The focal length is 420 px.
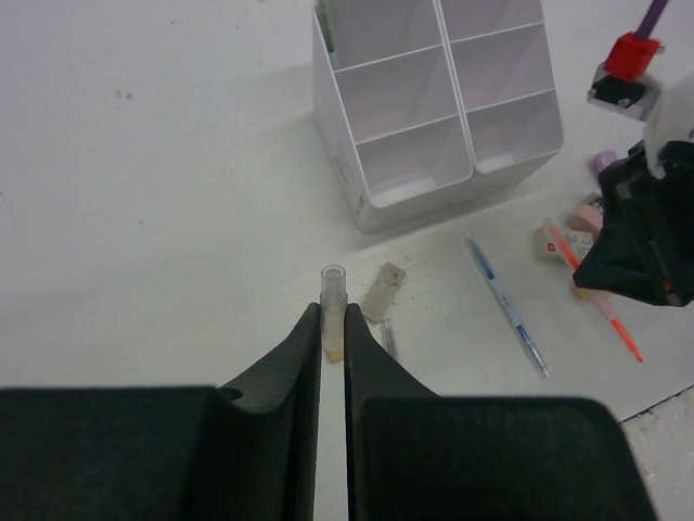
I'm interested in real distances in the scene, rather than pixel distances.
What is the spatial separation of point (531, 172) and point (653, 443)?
0.876 ft

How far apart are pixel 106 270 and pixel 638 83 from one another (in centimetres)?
40.8

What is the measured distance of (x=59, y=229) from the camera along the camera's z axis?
36.9 centimetres

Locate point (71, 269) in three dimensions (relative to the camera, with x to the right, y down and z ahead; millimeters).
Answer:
(-243, 5, 361)

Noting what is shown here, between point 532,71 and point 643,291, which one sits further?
point 532,71

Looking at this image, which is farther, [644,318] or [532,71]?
[644,318]

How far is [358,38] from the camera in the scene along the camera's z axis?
1.133 ft

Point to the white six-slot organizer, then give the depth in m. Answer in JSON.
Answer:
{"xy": [450, 67], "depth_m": 0.330}

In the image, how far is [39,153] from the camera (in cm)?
38.5

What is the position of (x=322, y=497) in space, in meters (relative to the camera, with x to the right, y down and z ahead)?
(-0.025, 0.187, 0.336)

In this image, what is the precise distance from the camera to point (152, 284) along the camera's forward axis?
36.5cm

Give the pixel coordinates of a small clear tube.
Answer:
(333, 280)

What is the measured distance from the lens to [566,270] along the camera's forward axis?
41.4 centimetres

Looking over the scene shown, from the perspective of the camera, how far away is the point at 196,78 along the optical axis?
1.390ft

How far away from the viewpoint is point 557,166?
44.6 cm

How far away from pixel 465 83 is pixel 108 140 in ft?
1.111

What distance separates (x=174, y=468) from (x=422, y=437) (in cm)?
2.1

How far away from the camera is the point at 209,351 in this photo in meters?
0.356

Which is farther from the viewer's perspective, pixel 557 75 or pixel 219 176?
pixel 557 75
